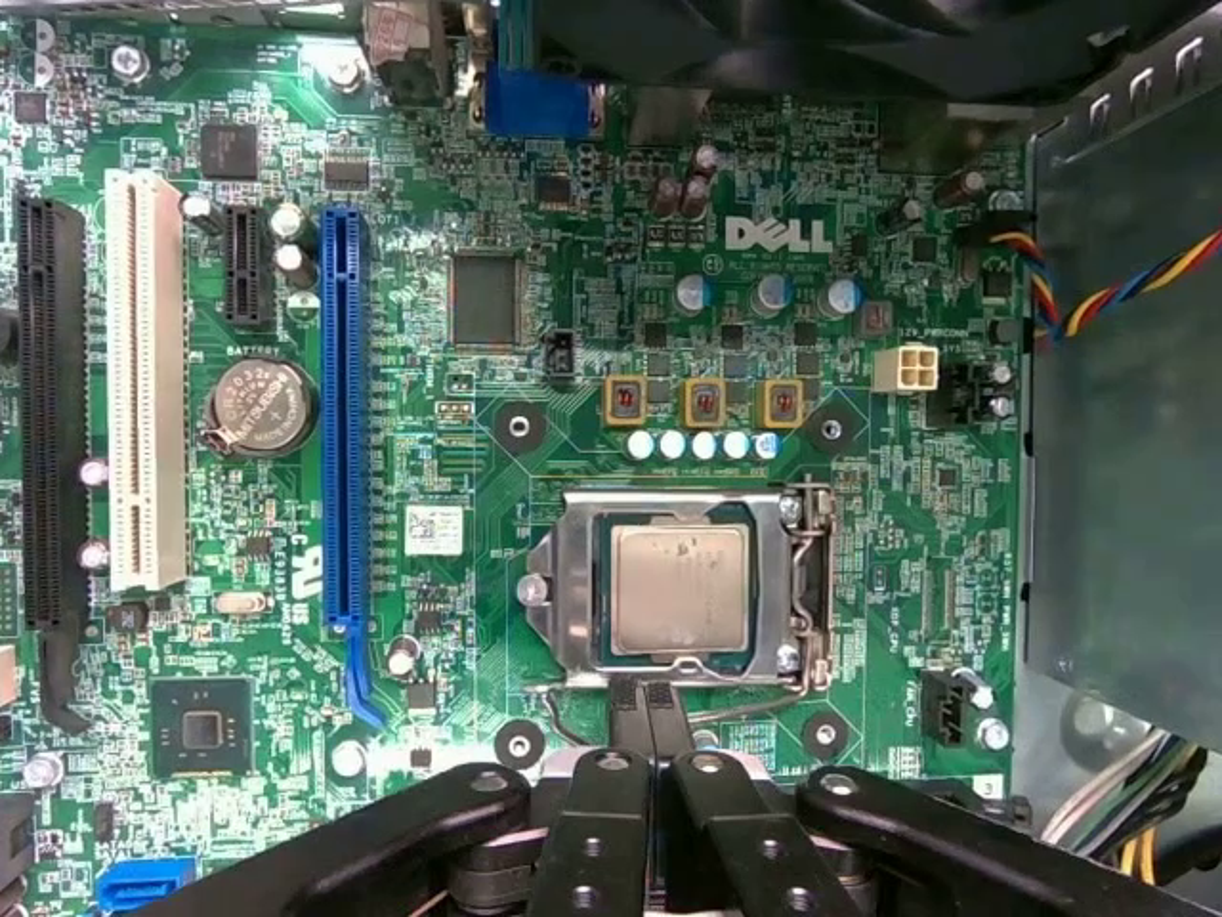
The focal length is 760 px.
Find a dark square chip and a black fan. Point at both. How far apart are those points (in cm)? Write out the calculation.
Dark square chip: pixel (226, 144), depth: about 16.8 cm
Black fan: pixel (842, 48), depth: about 12.6 cm
Offset across the image: about 12.5 cm
Depth offset = 16.8 - 12.6 = 4.2 cm
Distance = sqrt(offset across the image^2 + depth offset^2) = sqrt(12.5^2 + 4.2^2) = 13.2 cm
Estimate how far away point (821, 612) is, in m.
0.184
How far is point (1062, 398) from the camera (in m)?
0.187
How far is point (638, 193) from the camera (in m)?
0.178
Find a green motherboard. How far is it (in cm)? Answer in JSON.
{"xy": [545, 316], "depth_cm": 17.7}
